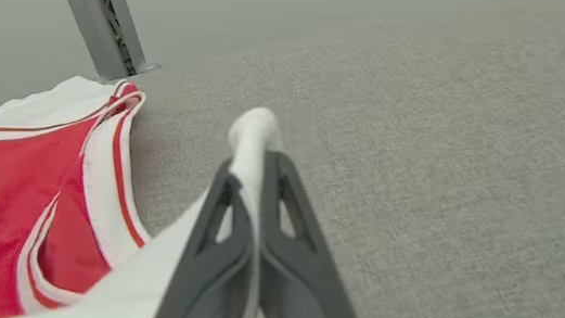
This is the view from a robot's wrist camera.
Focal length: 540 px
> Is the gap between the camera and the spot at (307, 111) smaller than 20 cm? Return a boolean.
False
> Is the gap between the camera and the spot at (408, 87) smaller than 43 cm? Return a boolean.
True
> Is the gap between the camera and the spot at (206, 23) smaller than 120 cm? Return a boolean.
True
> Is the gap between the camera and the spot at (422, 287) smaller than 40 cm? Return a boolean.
True
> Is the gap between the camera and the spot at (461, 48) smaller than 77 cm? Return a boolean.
True
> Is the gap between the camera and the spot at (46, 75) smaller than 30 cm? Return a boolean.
False
